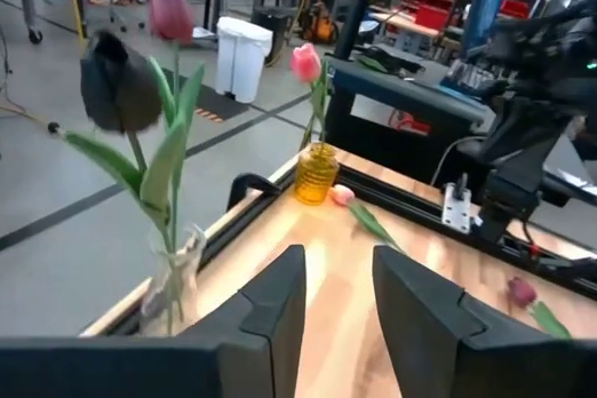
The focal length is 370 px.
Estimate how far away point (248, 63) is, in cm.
313.8
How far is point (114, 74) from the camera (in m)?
0.154
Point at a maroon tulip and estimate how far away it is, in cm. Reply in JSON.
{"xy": [522, 291], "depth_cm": 56.8}
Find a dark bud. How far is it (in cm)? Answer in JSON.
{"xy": [122, 102], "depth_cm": 16.1}
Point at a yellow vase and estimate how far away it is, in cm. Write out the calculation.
Position in the image: (318, 167)
Opposite edges: (307, 204), (324, 143)
Apparent span = sqrt((324 - 307)^2 + (204 - 143)^2) = 63 px
Actual span: about 11.0 cm
Distance from the camera = focal length * actual span / apparent span = 370 * 11.0 / 63 = 64.6 cm
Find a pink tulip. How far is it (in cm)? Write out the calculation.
Position in the image: (305, 58)
Opposite edges: (298, 48), (314, 80)
Apparent span = sqrt((314 - 298)^2 + (80 - 48)^2) = 36 px
Actual span: about 4.0 cm
Distance from the camera = focal length * actual span / apparent span = 370 * 4.0 / 36 = 41.1 cm
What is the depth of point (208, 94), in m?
3.294
